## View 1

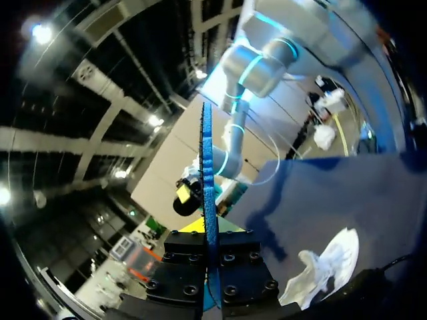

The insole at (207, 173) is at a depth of 0.3 feet.
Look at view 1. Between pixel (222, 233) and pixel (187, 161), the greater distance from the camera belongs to pixel (187, 161).
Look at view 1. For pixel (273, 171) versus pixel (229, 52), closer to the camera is pixel (229, 52).
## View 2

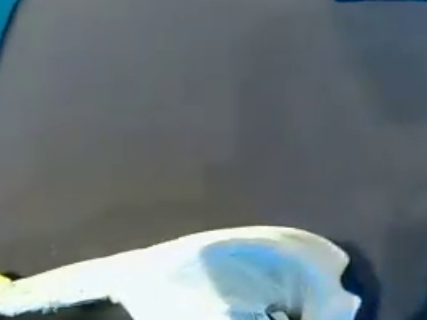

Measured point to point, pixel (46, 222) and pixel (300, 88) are 0.8 feet apart.
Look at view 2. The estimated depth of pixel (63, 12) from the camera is 1.2 feet.
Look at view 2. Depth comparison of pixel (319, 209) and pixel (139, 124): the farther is pixel (139, 124).
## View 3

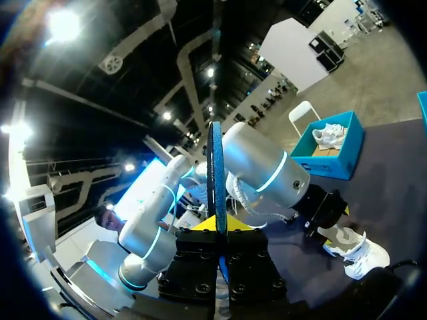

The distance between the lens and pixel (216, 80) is 22.0 feet.
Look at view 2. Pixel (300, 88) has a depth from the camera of 0.8 feet.
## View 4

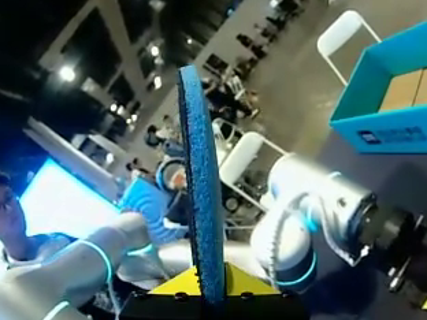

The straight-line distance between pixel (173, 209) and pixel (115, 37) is 17.3 feet.
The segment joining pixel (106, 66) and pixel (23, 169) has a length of 10.5 feet.
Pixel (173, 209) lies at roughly 9.1 feet from the camera.
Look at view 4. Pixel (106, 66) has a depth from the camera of 21.6 feet.
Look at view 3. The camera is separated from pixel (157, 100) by 16.4 feet.
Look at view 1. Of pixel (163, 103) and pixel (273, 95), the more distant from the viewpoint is pixel (163, 103).
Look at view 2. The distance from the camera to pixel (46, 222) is 0.8 feet.
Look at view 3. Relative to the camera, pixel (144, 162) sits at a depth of 20.0 feet.
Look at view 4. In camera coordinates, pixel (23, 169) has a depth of 17.1 feet.
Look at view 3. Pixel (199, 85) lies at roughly 20.6 feet from the camera.
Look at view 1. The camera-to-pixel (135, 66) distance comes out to 10.7 feet.
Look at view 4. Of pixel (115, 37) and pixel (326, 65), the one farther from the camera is pixel (115, 37).
